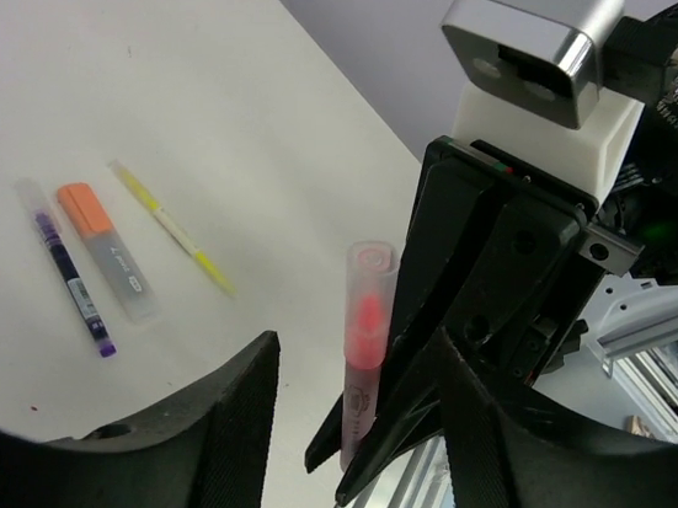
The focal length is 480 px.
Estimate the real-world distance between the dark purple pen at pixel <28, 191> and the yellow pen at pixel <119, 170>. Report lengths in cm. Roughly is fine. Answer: roughly 7 centimetres
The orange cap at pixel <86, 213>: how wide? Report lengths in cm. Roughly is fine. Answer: roughly 2 centimetres
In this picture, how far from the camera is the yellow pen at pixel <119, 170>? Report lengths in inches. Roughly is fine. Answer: roughly 16 inches
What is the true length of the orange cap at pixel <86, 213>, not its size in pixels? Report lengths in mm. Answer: roughly 41 millimetres
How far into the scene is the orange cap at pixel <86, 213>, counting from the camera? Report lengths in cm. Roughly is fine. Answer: roughly 35 centimetres
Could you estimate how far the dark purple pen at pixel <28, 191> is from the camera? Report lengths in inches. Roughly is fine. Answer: roughly 14 inches
